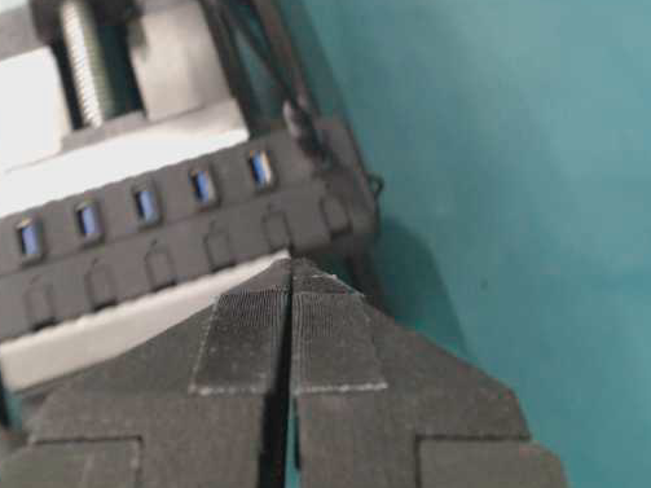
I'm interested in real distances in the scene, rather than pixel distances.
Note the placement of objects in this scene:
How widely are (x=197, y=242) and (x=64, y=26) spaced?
4.79 inches

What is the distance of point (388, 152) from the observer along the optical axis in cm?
35.5

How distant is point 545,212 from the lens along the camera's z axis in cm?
34.0

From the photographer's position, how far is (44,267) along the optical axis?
0.28m

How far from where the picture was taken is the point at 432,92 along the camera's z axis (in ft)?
1.19

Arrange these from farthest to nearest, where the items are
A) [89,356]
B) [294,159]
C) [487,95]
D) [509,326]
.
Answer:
[487,95] > [509,326] > [294,159] > [89,356]

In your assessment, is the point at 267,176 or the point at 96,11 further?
the point at 96,11

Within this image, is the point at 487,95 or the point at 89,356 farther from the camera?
the point at 487,95

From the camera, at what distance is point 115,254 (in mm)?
282

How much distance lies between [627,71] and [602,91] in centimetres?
1.4

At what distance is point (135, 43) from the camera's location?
0.35 metres

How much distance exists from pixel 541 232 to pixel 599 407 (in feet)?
0.23

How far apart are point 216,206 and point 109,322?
0.174 ft

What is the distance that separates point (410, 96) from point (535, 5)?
0.234ft

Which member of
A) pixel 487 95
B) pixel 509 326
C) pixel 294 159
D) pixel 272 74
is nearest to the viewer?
pixel 272 74

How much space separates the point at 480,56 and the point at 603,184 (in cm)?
7.8

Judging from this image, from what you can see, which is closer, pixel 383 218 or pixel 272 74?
pixel 272 74

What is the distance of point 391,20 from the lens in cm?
37.9

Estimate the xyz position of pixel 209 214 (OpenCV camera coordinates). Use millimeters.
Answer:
(-40, -10, 286)

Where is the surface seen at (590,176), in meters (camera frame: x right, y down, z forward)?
(0.108, -0.027, 0.345)

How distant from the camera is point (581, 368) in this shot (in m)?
0.32

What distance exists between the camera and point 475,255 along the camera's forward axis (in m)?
0.34

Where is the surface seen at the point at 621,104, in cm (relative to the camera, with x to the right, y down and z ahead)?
(12.4, -5.8, 35.6)
